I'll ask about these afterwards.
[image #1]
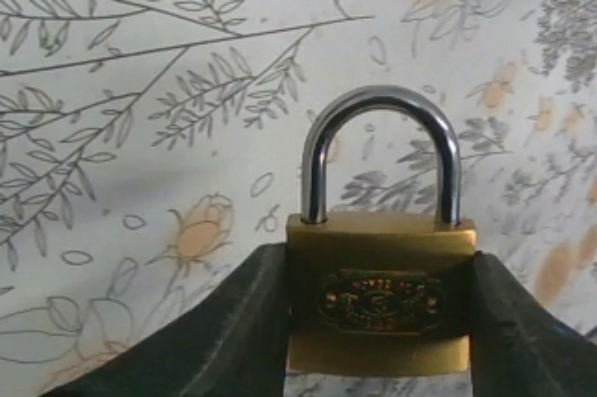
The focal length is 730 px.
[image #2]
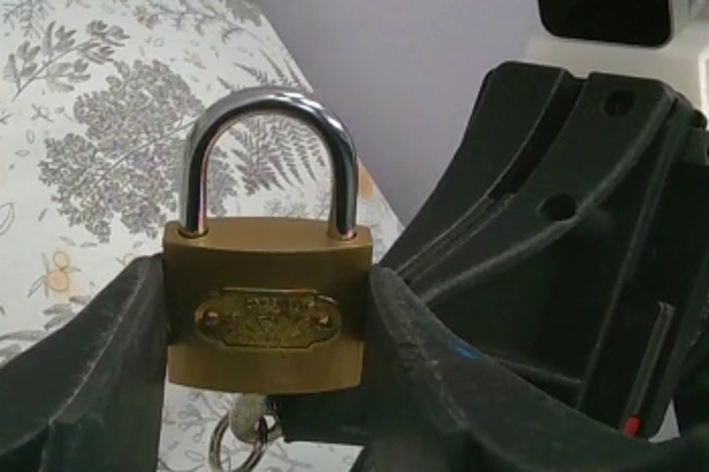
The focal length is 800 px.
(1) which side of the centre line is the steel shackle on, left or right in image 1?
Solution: right
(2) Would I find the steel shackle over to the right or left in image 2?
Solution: left
